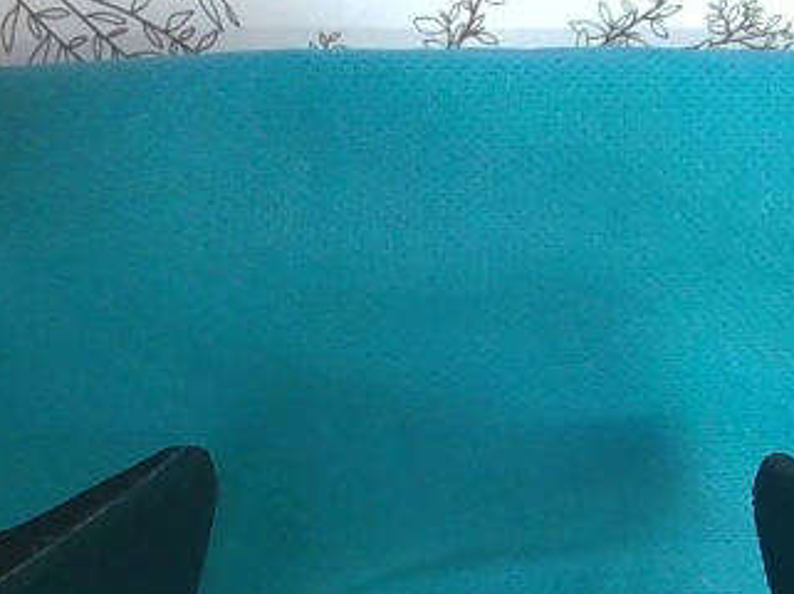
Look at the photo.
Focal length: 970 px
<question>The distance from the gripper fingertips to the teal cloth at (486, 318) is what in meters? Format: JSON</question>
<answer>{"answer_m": 0.027}</answer>
